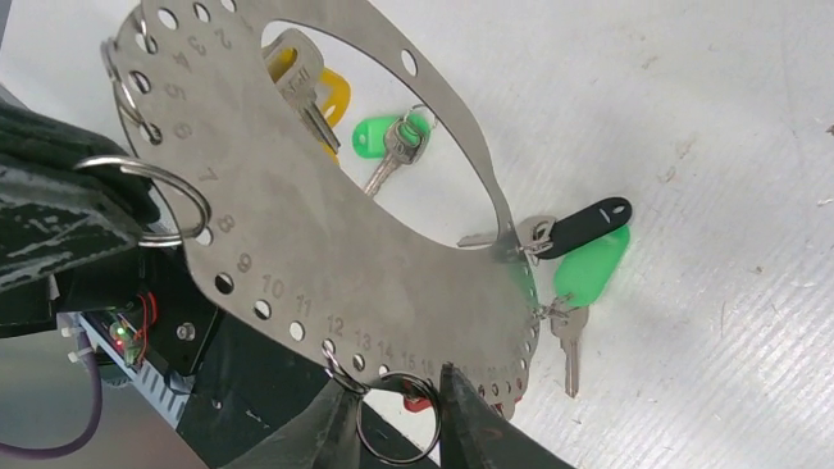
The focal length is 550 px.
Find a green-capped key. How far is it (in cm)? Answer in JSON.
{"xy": [592, 271], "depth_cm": 26.3}
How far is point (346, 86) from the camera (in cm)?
31.7
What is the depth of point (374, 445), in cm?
33.3
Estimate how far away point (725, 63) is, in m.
0.232
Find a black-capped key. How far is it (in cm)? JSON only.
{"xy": [586, 224], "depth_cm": 25.6}
